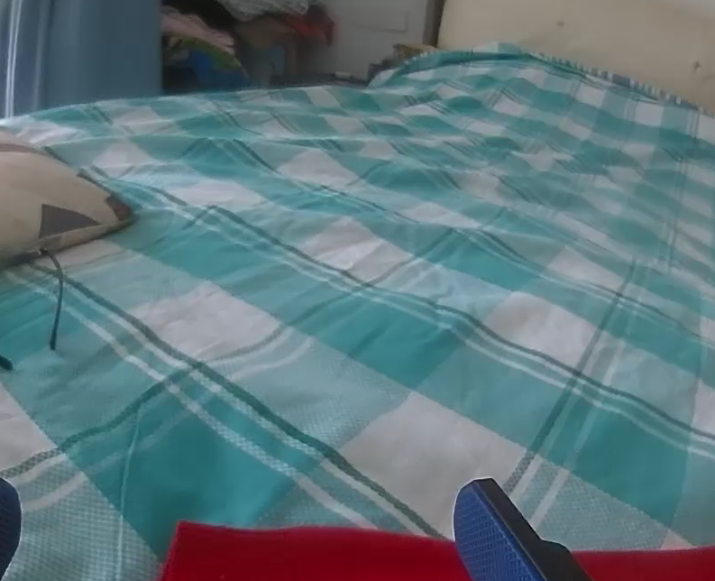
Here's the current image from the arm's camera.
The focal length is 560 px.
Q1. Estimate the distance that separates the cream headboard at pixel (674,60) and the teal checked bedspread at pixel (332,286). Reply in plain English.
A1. 143.9 cm or so.

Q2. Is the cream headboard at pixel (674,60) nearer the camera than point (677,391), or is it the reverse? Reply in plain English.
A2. The nearer one is point (677,391).

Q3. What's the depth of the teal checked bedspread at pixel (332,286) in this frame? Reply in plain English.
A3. 42.2 cm or so.

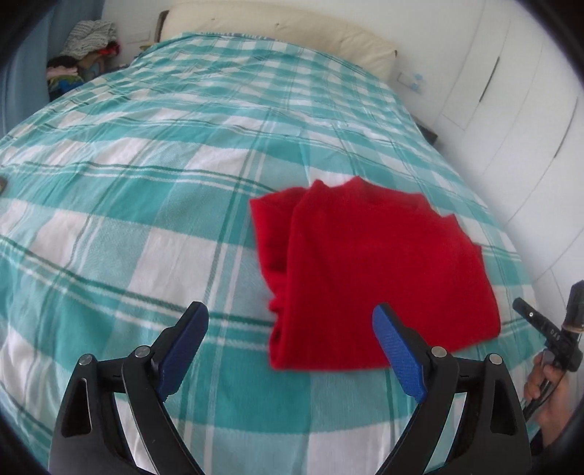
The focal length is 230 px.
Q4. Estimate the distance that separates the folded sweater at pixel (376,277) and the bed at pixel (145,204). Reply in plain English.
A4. 27.0 cm or so.

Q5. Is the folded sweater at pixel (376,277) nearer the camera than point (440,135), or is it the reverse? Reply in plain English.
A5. The nearer one is the folded sweater at pixel (376,277).

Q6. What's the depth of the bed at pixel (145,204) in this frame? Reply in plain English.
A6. 22.2 cm or so.

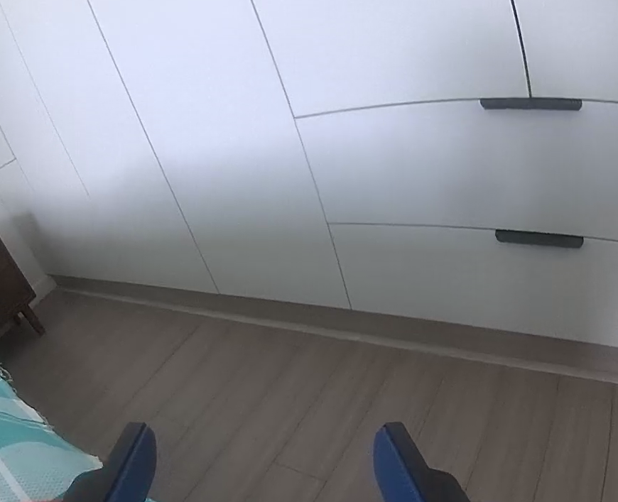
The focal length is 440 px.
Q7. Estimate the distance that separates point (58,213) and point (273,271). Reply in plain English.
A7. 89.2 cm or so.

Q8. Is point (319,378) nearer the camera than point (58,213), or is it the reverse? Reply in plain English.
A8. The nearer one is point (319,378).

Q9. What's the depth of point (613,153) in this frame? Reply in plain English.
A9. 50.6 cm or so.

